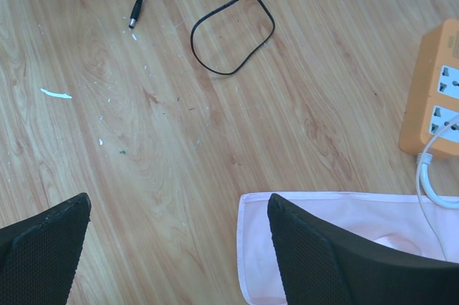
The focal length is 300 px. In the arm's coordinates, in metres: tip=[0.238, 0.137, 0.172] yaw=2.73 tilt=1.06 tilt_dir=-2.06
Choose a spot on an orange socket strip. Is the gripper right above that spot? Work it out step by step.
Orange socket strip: pixel (443, 85)
Going straight down, the gripper lands at: (164, 209)
Gap right in the picture ≈ 0.302 m
Gap up in the picture ≈ 0.135 m
Picture right, in the arm's axes = (cos(yaw), sin(yaw)) = (cos(2.73), sin(2.73)) = (-0.916, 0.400)
Picture up, in the arm's axes = (-sin(yaw), cos(yaw)) = (-0.400, -0.916)
Move = gap right * picture right + gap up * picture up = 0.302 * (-0.916, 0.400) + 0.135 * (-0.400, -0.916) = (-0.331, -0.003) m
Goal = tip + move = (0.238, 0.137) + (-0.331, -0.003) = (-0.093, 0.134) m
Distance to move = sqrt((-0.331)^2 + (-0.003)^2) = 0.331 m
Lined up (within 0.02 m)? 0.331 >= 0.02, so no
